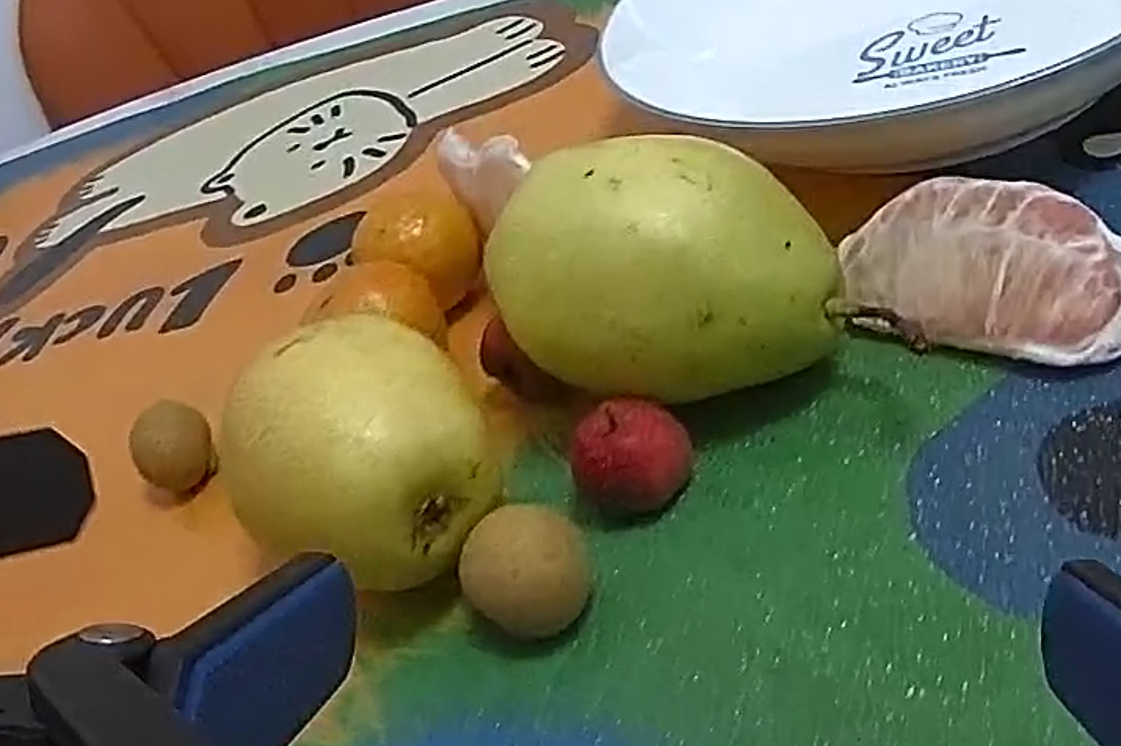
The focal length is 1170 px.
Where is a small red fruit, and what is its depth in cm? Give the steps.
Pixel: (626, 452)
Edges: (569, 458), (692, 458)
Size in the image = 692 - 569 = 123 px
Real size ≈ 2.7 cm
Distance = focal length * real size / size in the image = 1170 * 2.7 / 123 = 25.7 cm
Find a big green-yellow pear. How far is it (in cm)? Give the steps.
Pixel: (653, 267)
Edges: (486, 268), (838, 268)
Size in the image = 838 - 486 = 352 px
Real size ≈ 8.0 cm
Distance = focal length * real size / size in the image = 1170 * 8.0 / 352 = 26.6 cm
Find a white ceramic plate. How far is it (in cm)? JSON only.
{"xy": [913, 13], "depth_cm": 40.0}
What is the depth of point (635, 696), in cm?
21.9
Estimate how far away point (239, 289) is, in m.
0.425
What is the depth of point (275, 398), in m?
0.246
